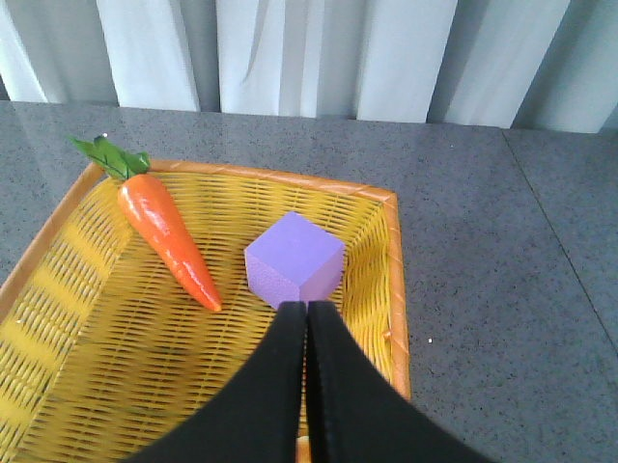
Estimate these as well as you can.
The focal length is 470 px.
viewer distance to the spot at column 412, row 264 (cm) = 48
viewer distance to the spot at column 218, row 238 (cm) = 46
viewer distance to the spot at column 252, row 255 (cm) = 39
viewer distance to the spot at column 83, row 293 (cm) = 40
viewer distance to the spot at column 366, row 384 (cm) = 7
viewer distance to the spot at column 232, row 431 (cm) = 6
